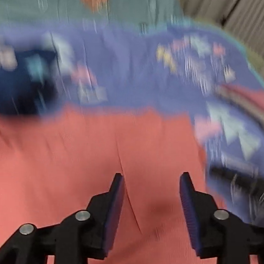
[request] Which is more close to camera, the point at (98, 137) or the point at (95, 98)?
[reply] point at (98, 137)
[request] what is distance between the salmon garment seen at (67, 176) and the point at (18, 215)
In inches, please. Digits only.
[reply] 3.0
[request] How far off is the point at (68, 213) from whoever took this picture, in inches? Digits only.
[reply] 7.4
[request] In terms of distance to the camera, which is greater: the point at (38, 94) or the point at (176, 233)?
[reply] point at (38, 94)
